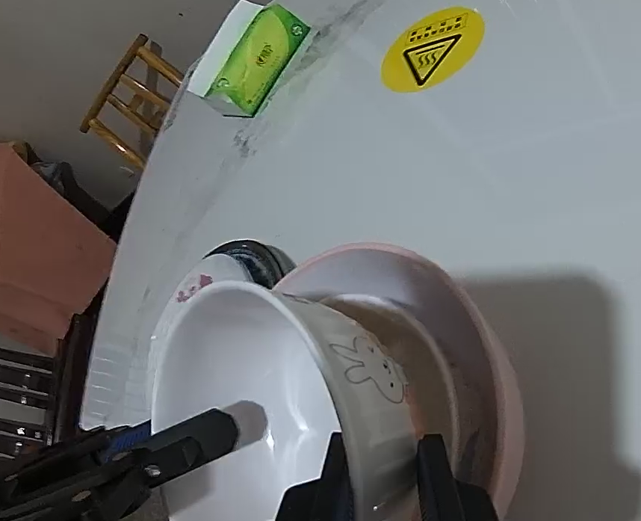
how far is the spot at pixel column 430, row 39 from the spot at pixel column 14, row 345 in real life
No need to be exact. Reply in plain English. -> Straight-line distance, the spot at pixel column 14, row 345 to the spot at pixel column 430, row 39: 3.0 meters.
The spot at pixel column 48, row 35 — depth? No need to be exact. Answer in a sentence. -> The spot at pixel column 48, row 35 appears at a camera distance of 1.4 meters.
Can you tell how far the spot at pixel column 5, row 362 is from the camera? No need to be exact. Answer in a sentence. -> Looking through the camera, the spot at pixel column 5, row 362 is about 2.4 meters away.
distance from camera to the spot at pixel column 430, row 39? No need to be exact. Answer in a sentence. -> The spot at pixel column 430, row 39 has a depth from the camera of 0.3 meters.
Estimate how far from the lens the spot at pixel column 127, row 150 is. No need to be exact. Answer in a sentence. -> The camera depth at the spot at pixel column 127, row 150 is 1.5 meters.
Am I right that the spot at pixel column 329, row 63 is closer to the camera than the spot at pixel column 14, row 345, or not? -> Yes.
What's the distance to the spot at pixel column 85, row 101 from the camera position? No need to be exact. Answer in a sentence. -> The estimated depth of the spot at pixel column 85, row 101 from the camera is 1.8 meters.
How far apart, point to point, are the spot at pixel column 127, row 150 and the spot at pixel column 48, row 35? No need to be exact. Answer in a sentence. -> Taking depth into account, the spot at pixel column 127, row 150 and the spot at pixel column 48, row 35 are 0.6 meters apart.
